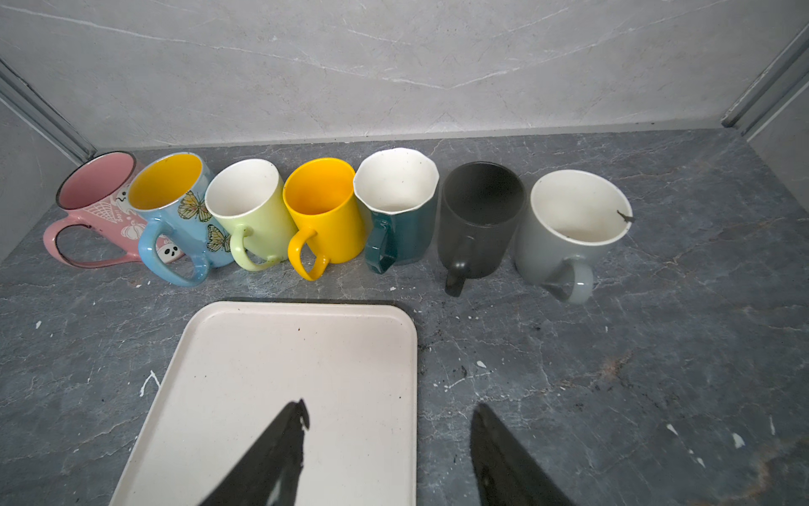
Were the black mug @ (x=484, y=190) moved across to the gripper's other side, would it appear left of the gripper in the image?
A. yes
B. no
A
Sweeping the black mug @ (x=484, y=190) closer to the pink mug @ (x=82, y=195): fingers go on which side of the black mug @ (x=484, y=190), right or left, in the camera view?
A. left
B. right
B
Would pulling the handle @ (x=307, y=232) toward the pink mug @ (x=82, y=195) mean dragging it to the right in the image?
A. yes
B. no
B
